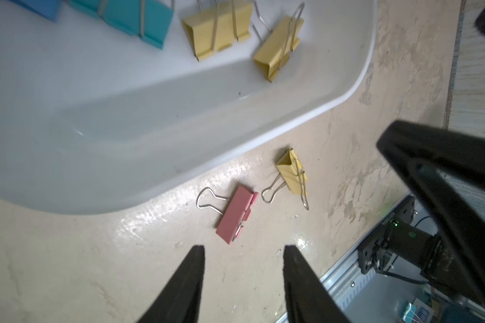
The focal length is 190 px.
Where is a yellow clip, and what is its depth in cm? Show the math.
Location: (270, 57)
Edges: (273, 31), (296, 48)
Apparent size = √((296 − 273)² + (48 − 31)²) = 29 px
Physical size ≈ 2.5 cm
Distance = focal length × physical size ÷ apparent size = 190 × 2.5 ÷ 29 = 16.4 cm
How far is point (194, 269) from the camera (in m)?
0.077
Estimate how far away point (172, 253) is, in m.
0.174
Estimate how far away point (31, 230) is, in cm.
12.3
